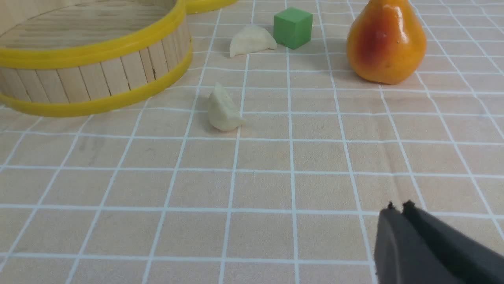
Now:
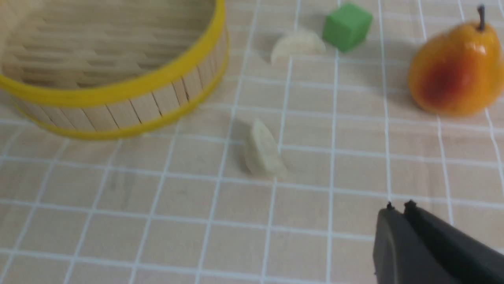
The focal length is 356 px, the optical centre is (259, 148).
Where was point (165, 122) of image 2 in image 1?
[134, 98]
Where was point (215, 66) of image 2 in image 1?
[180, 53]
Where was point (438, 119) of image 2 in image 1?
[379, 86]
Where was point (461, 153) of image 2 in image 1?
[402, 108]
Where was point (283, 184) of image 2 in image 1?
[246, 138]
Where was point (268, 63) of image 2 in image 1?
[228, 58]
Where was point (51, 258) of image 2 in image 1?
[14, 208]
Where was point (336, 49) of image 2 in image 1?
[286, 48]
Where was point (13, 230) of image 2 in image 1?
out of view
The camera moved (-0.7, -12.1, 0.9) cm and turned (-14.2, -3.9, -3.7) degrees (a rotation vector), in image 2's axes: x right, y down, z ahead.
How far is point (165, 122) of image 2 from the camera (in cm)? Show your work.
Match in image 1: (134, 98)
Lens distortion: small
Corrected for the turn = (134, 98) rotated by (14.2, 3.9, 3.7) degrees = (159, -3)
Disparity in y = -3 - 122 = -125 px
Pixels from centre = -3 - 148 = -151 px
Depth = (focal length × move down - pixels from centre × move ahead) / disparity = (356 × (-12.1) - (-151) × 0.9) / (-125) = (-4307.6 - (-135.9)) / (-125) = -4171.7 / (-125) = 33.4 cm
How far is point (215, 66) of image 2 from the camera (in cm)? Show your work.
Match in image 1: (180, 53)
Lens distortion: small
Corrected for the turn = (180, 53) rotated by (14.2, 3.9, 3.7) degrees = (208, -53)
Disparity in y = -53 - 66 = -119 px
Pixels from centre = -53 - 148 = -201 px
Depth = (focal length × move down - pixels from centre × move ahead) / disparity = (356 × (-12.1) - (-201) × 0.9) / (-119) = (-4307.6 - (-180.9)) / (-119) = -4126.7 / (-119) = 34.7 cm
